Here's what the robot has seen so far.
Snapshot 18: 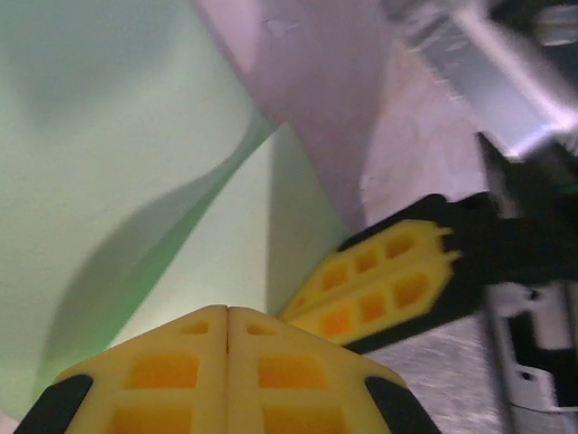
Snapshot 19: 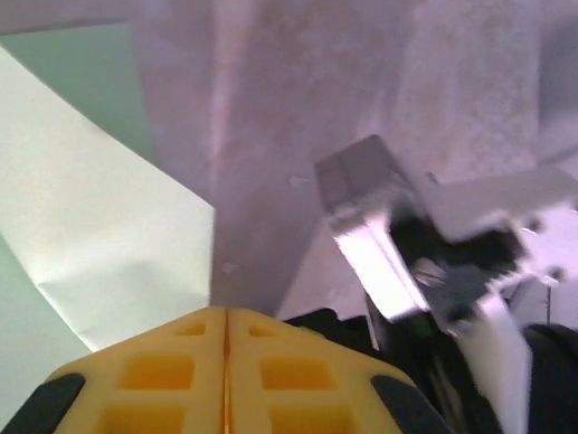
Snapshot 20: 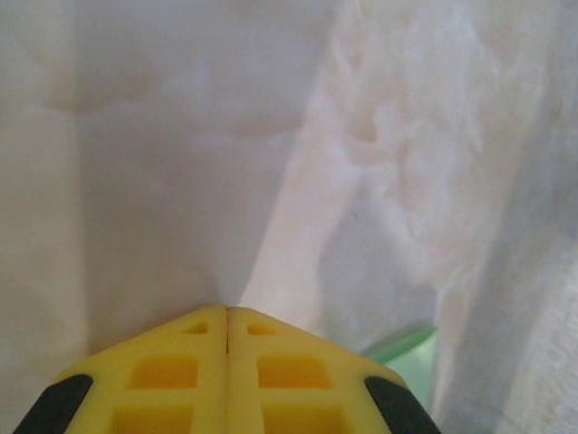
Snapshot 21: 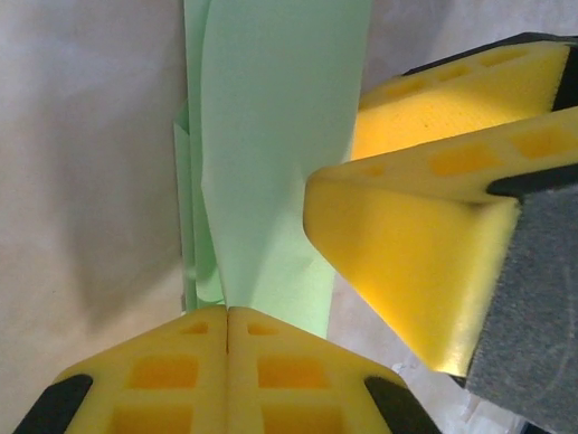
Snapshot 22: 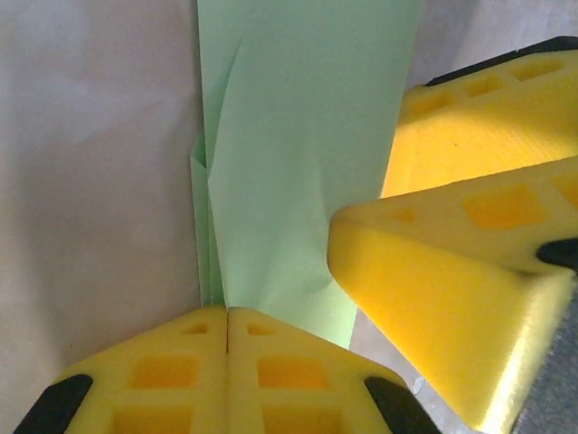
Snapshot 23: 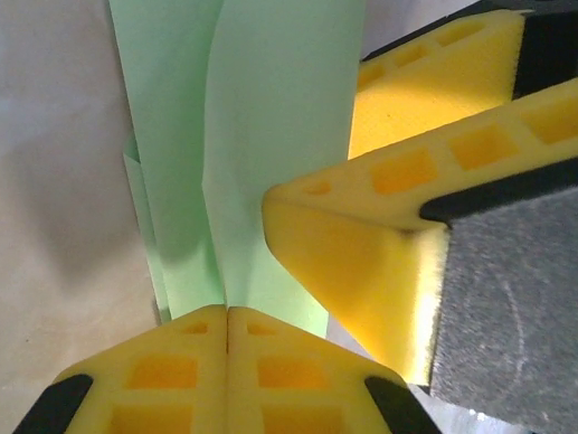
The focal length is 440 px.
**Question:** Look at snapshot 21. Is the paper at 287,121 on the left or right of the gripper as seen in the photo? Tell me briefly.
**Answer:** Measured against the claw, the paper at 287,121 lies right.

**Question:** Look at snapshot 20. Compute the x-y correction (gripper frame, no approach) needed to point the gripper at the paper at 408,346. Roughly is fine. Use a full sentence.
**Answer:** In the wrist camera view, aligning the jaws with the paper at 408,346 takes a move of 6 cm to the right and 5 cm down.

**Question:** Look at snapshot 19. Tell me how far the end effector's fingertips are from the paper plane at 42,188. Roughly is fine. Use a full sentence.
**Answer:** The Euclidean distance from the gripper fingertips to the paper plane at 42,188 is 7 cm.

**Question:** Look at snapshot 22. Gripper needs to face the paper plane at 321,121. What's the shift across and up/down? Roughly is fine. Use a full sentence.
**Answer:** Centering the claw on the paper plane at 321,121 means moving it 2 cm to the right and 4 cm up.

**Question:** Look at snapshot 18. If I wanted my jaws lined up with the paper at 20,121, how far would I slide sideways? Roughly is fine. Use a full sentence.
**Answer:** Measured left/right from the fingertips, the paper at 20,121 sits 4 cm to the left.

